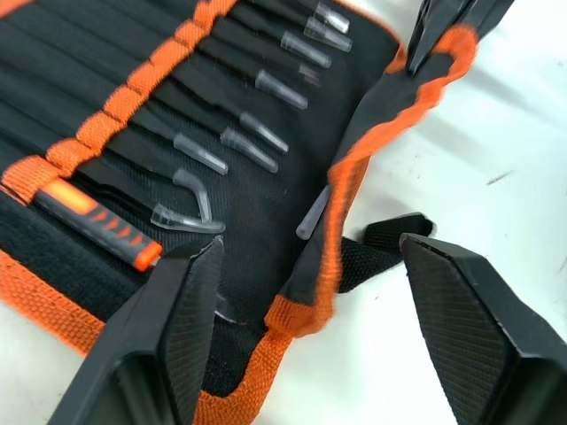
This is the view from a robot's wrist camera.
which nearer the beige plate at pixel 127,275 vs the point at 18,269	not in the image
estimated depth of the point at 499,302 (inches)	2.5
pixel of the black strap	380,243
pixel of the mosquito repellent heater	not visible
